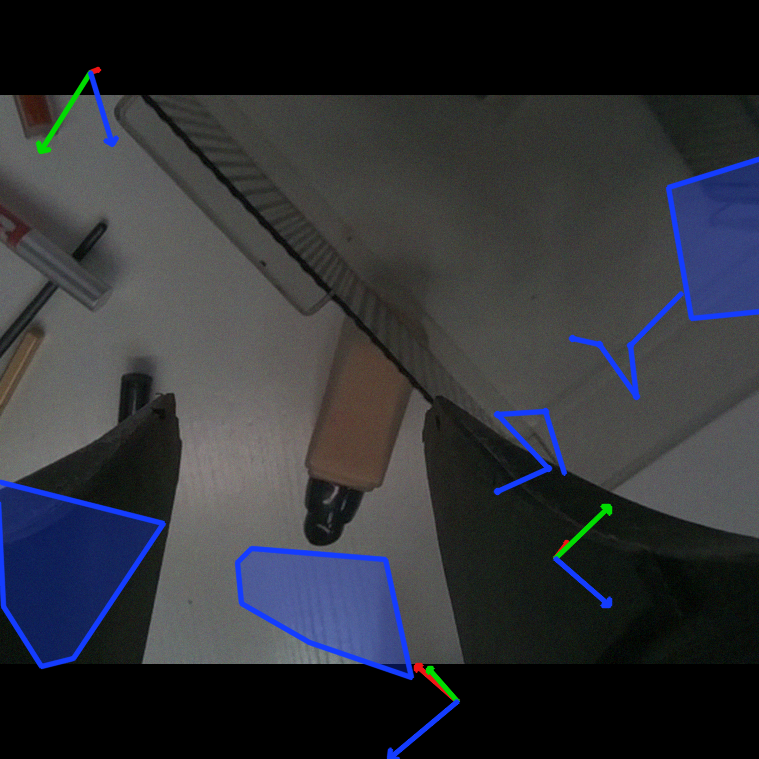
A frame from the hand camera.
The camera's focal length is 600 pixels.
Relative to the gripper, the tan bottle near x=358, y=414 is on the right.
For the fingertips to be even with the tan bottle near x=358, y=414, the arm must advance 1.4 inches.
